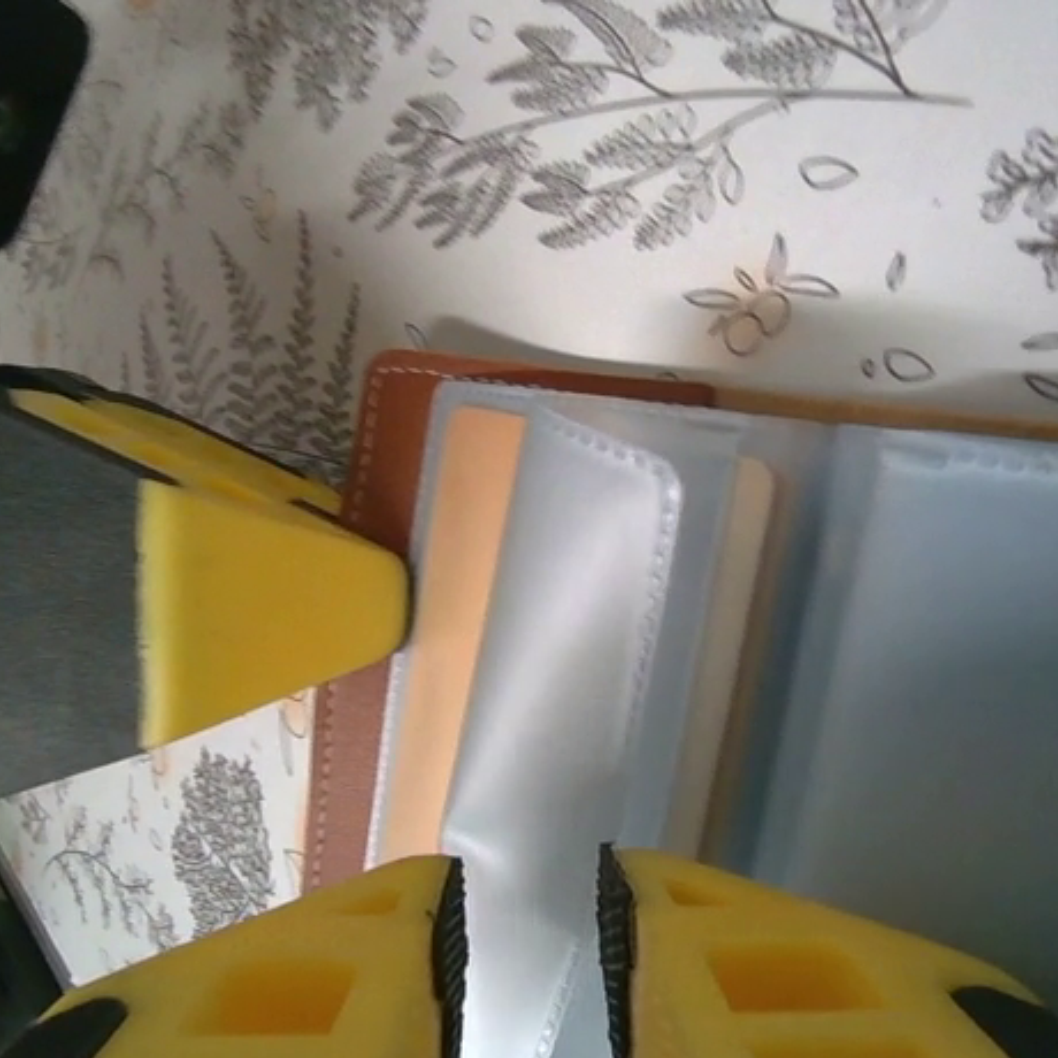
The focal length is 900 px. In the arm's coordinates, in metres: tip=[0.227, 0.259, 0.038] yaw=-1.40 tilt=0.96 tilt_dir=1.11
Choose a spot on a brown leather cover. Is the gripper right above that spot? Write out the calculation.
Brown leather cover: pixel (401, 385)
Where the gripper would land: (632, 864)
Gap right in the picture ≈ -0.045 m
Gap up in the picture ≈ 0.065 m
Picture right, in the arm's axes = (cos(yaw), sin(yaw)) = (cos(-1.40), sin(-1.40)) = (0.170, -0.985)
Picture up, in the arm's axes = (-sin(yaw), cos(yaw)) = (0.985, 0.170)
Move = gap right × picture right + gap up × picture up = -0.045 × (0.170, -0.985) + 0.065 × (0.985, 0.170) = (0.056, 0.055) m
New position = tip + move = (0.227, 0.259) + (0.056, 0.055) = (0.283, 0.314) m
Distance to move = √(0.056² + 0.055²) = 0.078 m
Lined up (within 0.02 m)? 0.078 ≥ 0.02, so no
